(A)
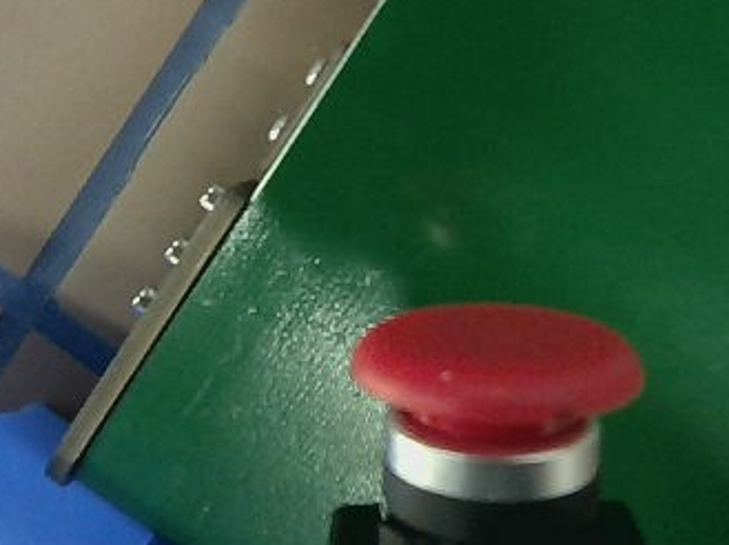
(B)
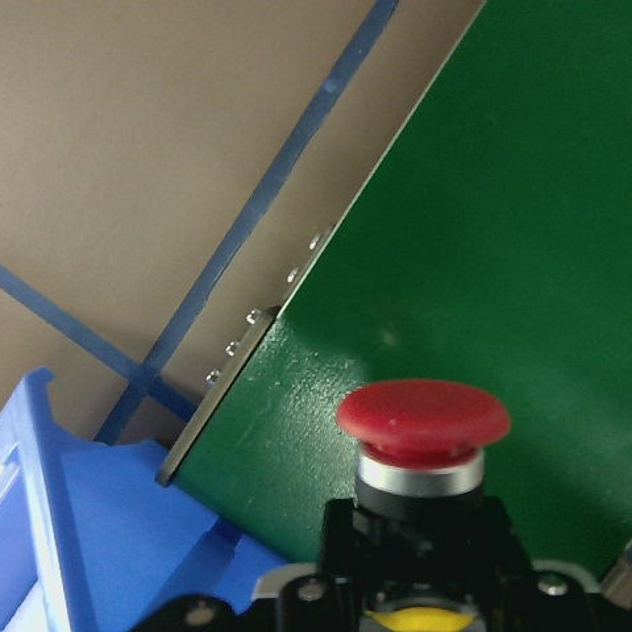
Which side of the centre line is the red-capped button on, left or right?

right

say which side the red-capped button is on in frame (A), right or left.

right

